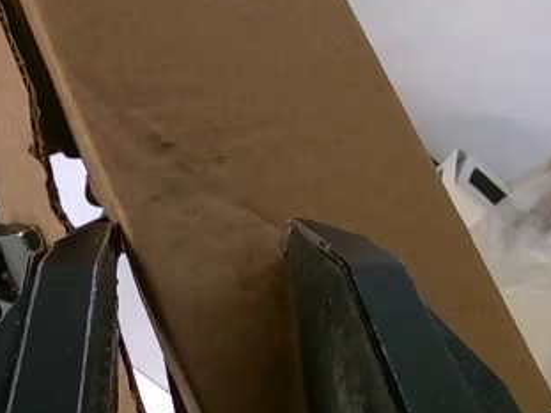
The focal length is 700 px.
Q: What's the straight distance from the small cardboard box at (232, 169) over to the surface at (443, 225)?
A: 4.3 centimeters
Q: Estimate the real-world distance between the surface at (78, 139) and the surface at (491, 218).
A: 60.6 centimeters
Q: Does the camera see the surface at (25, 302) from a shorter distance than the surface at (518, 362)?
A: yes
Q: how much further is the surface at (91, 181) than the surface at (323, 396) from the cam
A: 2.5 centimeters
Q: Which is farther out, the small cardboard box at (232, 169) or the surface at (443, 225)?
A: the surface at (443, 225)
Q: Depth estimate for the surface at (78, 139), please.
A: 10.3 centimeters
